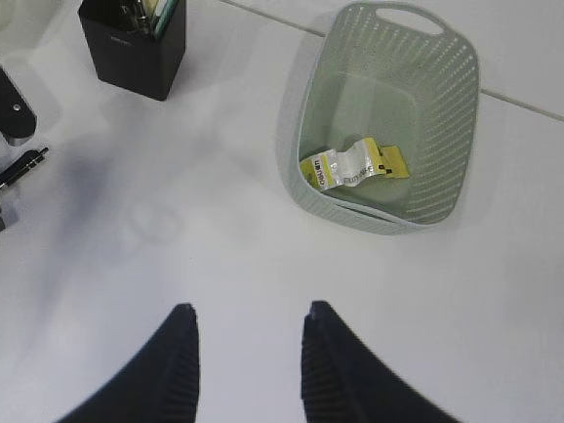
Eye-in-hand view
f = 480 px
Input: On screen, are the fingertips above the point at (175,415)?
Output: Yes.
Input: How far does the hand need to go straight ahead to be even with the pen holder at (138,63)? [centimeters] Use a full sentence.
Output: Along the gripper's pointing direction, the pen holder at (138,63) lies ahead of the fingertips by 36.9cm.
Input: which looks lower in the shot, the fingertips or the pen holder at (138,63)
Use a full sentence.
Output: In the shot, the fingertips appear lower than the pen holder at (138,63).
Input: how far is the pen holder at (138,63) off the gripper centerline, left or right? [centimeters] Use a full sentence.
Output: Taken left-right from the claw, the pen holder at (138,63) is located 9.6cm to the left.
